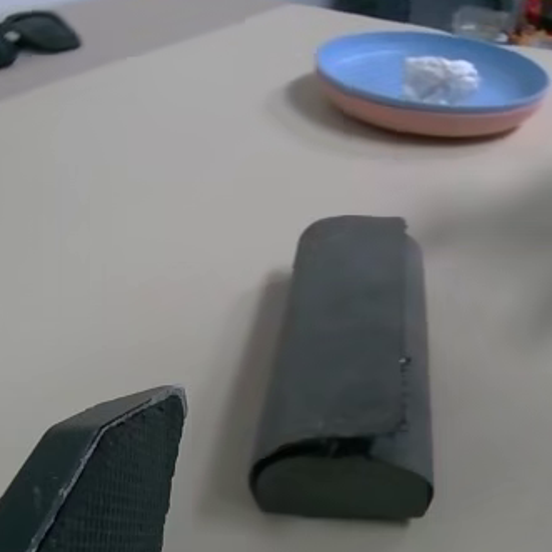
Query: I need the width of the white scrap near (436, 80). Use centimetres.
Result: 3.3 cm
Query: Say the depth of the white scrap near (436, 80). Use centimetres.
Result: 49.4 cm
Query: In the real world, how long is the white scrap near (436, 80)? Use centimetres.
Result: 5.8 cm
